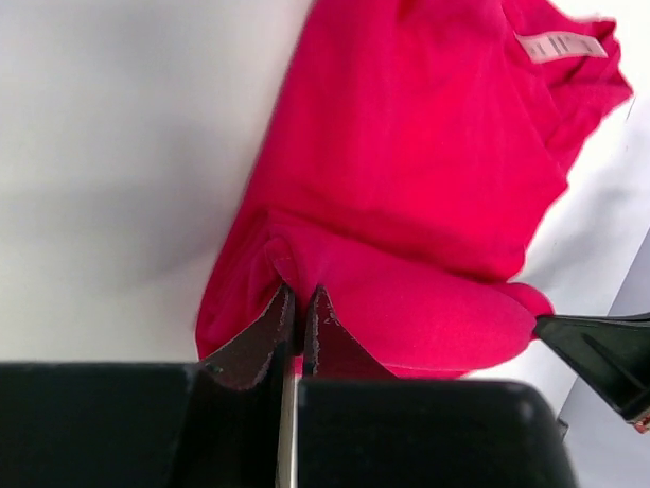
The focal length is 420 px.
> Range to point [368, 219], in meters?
about 0.206m
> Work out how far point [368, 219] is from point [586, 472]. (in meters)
about 0.811m
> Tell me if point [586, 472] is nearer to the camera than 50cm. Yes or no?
no
